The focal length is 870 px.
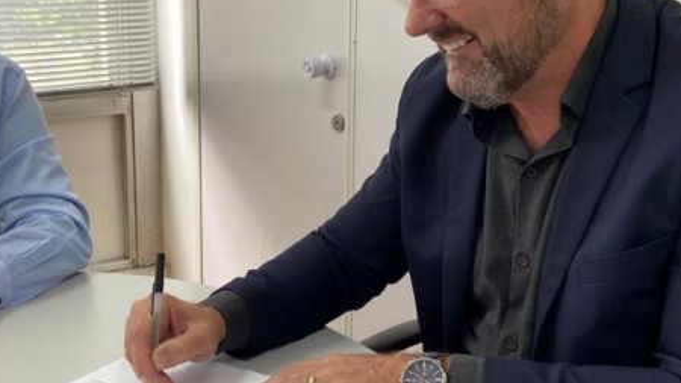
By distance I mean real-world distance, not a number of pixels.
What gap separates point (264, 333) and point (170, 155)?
2255mm

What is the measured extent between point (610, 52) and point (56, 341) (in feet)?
2.70

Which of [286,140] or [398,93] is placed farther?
[286,140]

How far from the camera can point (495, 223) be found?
3.90 ft

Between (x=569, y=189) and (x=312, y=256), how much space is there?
40 cm

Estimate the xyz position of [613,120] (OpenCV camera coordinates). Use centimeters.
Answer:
(33, -9, 107)

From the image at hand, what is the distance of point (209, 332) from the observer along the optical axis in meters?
1.10

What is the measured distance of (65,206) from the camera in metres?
1.53

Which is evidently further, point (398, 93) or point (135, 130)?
point (135, 130)

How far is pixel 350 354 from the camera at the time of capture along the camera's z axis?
1029mm

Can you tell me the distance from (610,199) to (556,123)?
0.18 m

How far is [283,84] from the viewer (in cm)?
254

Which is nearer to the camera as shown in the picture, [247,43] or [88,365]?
[88,365]

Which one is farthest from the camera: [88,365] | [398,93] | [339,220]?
[398,93]

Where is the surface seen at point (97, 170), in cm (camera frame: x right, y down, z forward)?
(-93, -8, 326)

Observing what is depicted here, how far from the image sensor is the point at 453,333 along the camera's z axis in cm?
126

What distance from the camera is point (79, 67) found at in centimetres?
311

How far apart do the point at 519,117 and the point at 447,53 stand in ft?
0.45

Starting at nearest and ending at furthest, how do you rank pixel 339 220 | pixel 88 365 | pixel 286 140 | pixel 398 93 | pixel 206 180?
pixel 88 365 < pixel 339 220 < pixel 398 93 < pixel 286 140 < pixel 206 180

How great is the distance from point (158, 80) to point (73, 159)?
0.44 metres

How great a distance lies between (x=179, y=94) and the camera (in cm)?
317

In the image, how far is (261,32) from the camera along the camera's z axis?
2.61 m

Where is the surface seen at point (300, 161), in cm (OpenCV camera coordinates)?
(-12, -9, 251)
